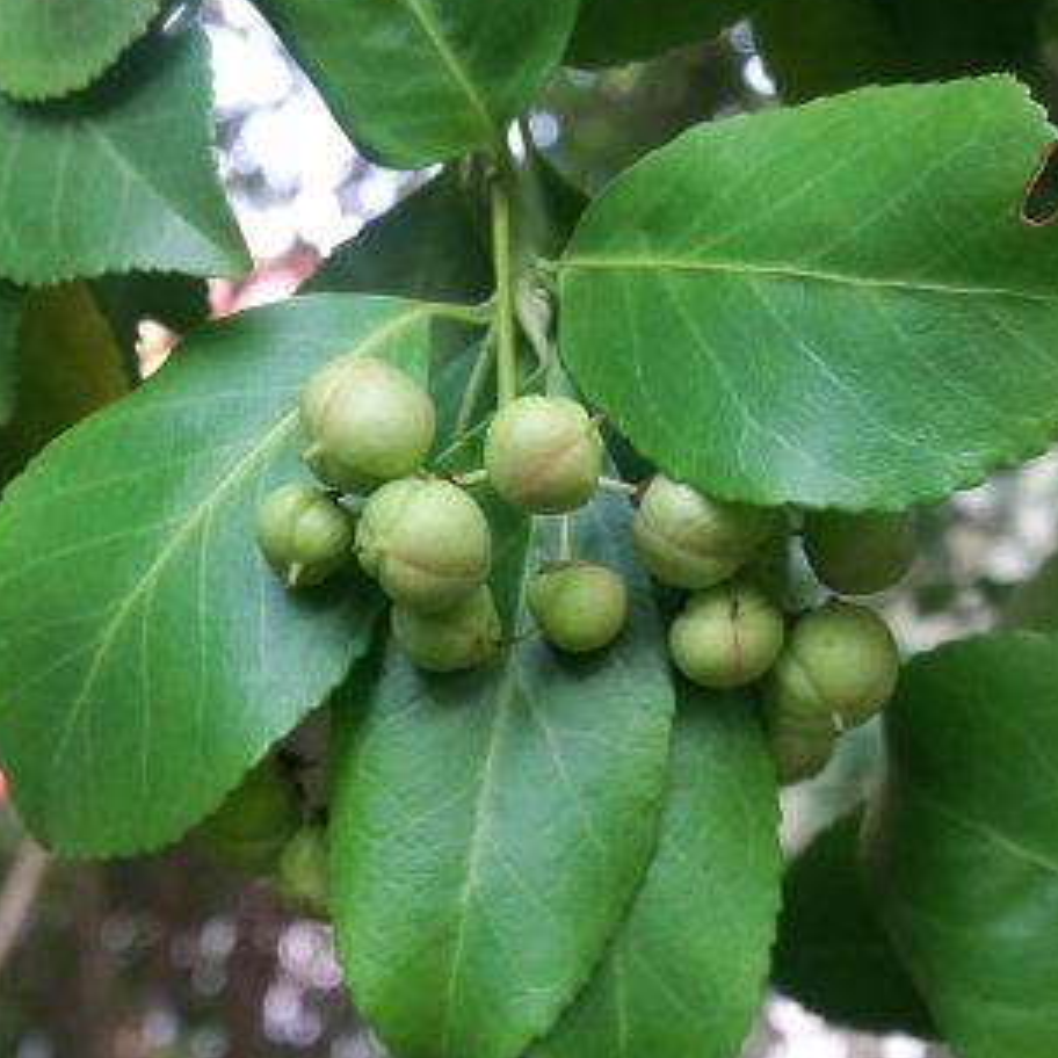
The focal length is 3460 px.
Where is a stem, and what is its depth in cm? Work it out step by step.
Position in the image: (502, 290)
Edge pixels: (499, 172), (506, 405)
Size in the image = sqrt((506 - 499)**2 + (405 - 172)**2) = 233 px
Actual size ~ 1.5 cm
Distance from the camera = focal length * actual size / size in the image = 3460 * 1.5 / 233 = 22.3 cm
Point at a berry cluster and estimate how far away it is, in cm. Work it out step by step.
Position in the image: (582, 593)
Edge pixels: (304, 461), (896, 656)
Size in the image = sqrt((896 - 304)**2 + (656 - 461)**2) = 623 px
Actual size ~ 3.7 cm
Distance from the camera = focal length * actual size / size in the image = 3460 * 3.7 / 623 = 20.5 cm
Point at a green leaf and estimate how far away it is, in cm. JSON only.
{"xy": [492, 823], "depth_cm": 21.2}
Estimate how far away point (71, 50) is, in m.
0.220
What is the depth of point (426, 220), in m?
0.237
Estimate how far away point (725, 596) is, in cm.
21.1
